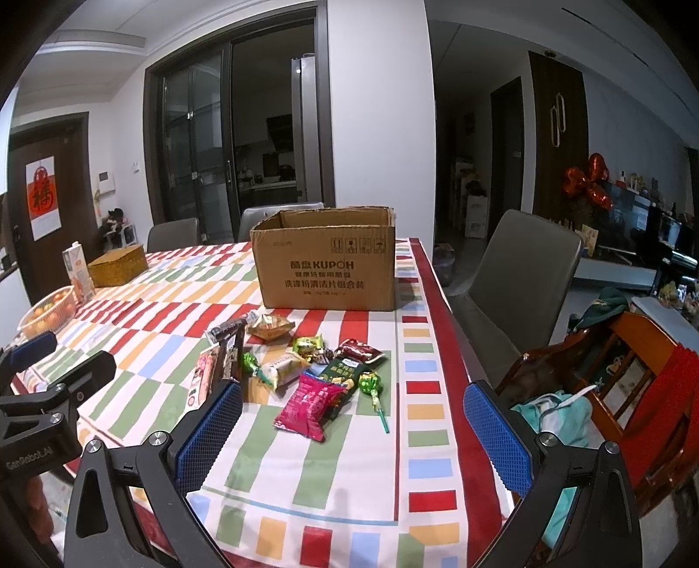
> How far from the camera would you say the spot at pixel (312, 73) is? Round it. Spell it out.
one hundred twenty-four centimetres
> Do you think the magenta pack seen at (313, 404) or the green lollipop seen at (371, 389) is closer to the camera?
the magenta pack
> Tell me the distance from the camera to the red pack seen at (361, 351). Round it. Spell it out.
thirty-four centimetres
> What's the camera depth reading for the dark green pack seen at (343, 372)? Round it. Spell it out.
thirty-one centimetres
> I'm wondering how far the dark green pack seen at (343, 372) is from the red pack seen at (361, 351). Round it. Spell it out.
four centimetres
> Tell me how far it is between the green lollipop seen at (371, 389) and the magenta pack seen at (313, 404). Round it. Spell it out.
seven centimetres
